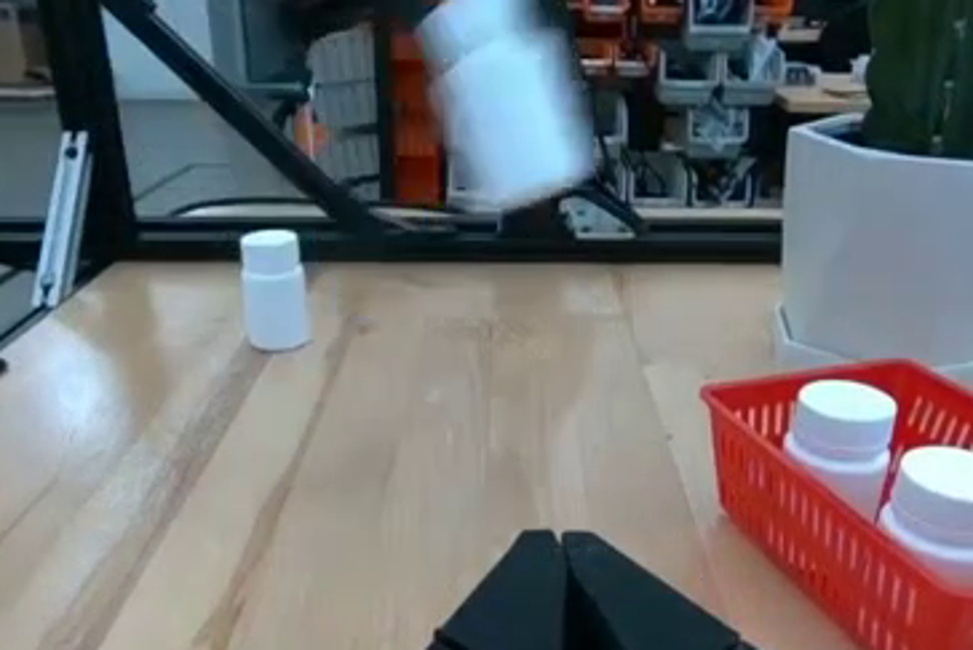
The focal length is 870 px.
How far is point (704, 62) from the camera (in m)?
2.176
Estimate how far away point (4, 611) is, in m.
0.338
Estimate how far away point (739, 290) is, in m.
0.666
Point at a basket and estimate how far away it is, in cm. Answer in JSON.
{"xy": [950, 637], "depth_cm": 27.6}
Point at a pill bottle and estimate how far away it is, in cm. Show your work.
Pixel: (843, 413)
Edges: (827, 486), (858, 384)
Apparent size = sqrt((858 - 827)**2 + (486 - 384)**2) = 107 px
Actual size ~ 4.3 cm
Distance = focal length * actual size / apparent size = 870 * 4.3 / 107 = 35.0 cm
